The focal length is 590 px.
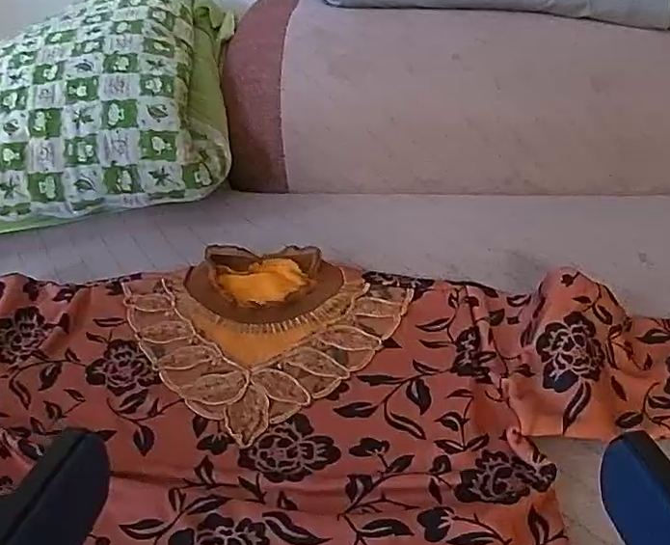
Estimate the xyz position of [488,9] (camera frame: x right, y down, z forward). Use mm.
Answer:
(222, -382, 782)

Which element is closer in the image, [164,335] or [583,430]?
[583,430]

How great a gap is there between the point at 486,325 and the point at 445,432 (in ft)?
0.411

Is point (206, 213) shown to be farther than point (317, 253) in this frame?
Yes

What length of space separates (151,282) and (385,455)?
30.2 centimetres

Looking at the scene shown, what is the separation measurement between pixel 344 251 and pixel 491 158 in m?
0.251

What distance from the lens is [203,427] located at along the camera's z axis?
435 mm

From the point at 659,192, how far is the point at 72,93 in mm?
797

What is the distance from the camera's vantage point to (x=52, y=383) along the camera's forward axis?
466mm

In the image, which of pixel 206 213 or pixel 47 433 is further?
pixel 206 213

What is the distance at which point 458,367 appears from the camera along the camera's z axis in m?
0.467

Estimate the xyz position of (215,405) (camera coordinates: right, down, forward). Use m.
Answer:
(-0.094, 0.105, 0.454)

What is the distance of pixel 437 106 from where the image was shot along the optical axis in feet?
2.427

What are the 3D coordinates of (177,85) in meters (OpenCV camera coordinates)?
(-0.194, -0.228, 0.684)

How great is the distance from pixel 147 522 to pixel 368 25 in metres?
0.678

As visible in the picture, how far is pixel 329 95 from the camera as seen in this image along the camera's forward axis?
0.749 meters

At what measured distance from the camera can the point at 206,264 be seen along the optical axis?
603 millimetres

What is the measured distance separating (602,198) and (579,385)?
41.1 cm

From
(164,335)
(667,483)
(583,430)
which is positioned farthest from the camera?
(164,335)

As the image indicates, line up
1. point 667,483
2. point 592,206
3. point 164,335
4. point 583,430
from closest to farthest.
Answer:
point 667,483 → point 583,430 → point 164,335 → point 592,206

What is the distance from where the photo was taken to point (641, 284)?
1.888ft

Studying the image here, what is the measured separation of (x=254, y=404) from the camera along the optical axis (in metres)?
0.455

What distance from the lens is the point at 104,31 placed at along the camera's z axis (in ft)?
2.286
